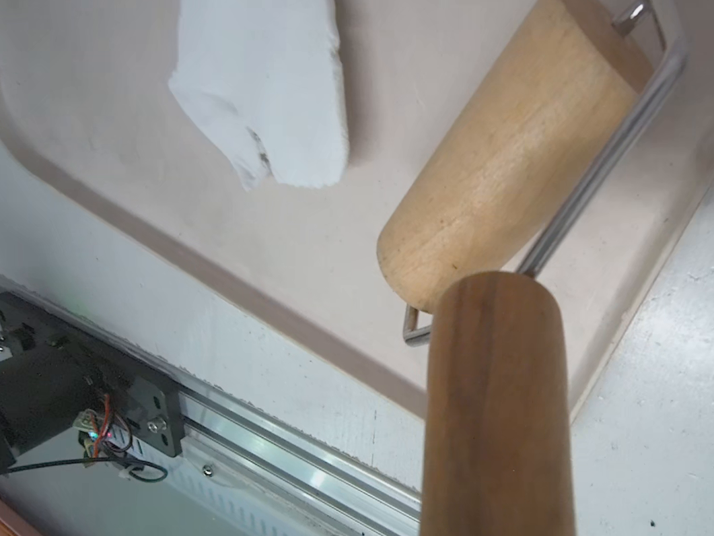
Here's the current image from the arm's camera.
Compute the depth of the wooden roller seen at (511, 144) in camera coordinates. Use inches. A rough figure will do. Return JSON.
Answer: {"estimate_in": 4}
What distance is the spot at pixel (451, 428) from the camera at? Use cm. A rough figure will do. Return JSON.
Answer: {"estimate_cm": 7}
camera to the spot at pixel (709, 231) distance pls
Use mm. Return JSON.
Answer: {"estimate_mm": 133}
